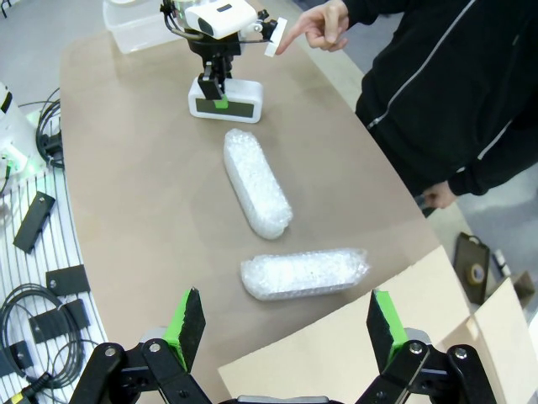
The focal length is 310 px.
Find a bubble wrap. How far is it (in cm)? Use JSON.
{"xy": [258, 191], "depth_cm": 43.6}
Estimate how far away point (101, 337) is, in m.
0.517
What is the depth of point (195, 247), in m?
0.470
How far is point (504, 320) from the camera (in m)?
0.370
